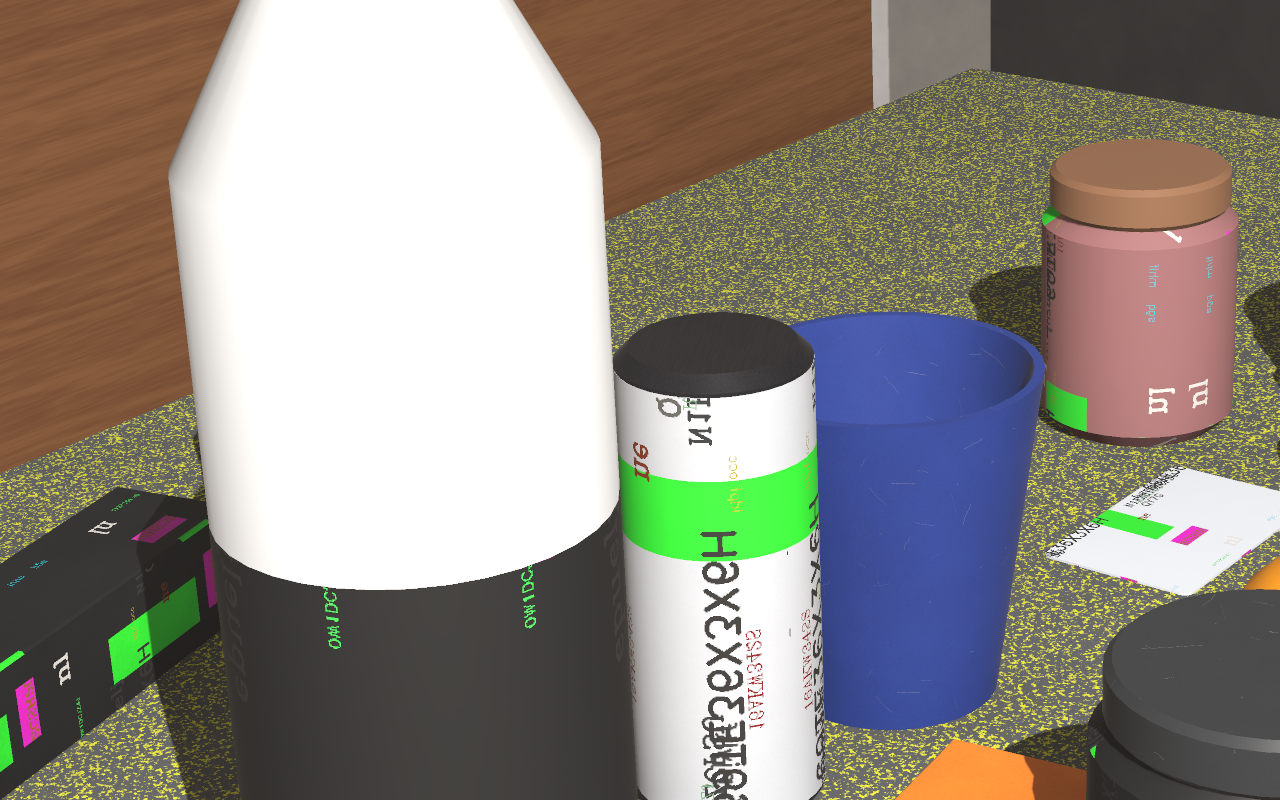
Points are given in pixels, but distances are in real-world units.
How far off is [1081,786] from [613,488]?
17.9 centimetres

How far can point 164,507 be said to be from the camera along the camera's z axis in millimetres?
901

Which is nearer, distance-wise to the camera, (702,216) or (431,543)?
(431,543)

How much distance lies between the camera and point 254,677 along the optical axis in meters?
0.59

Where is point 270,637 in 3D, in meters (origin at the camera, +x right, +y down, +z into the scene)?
(-0.076, 0.049, 0.585)

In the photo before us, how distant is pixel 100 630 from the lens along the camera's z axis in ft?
2.77

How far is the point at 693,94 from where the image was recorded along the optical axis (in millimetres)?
1410

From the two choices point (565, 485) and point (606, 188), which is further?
point (606, 188)

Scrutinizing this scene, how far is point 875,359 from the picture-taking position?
0.86 metres

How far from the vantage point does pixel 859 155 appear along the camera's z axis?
4.381ft

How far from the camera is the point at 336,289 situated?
0.55m

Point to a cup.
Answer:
(918, 509)

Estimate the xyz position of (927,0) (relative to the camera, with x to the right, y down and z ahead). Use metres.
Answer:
(0.343, -0.477, 3.397)

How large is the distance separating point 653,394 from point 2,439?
46.9 centimetres

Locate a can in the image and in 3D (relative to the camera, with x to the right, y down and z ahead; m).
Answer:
(722, 557), at (0.021, 0.041, 0.741)

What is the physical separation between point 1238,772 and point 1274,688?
0.03 metres

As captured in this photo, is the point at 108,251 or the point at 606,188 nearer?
the point at 108,251

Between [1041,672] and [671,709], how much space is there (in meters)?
0.14

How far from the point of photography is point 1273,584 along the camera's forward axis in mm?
751
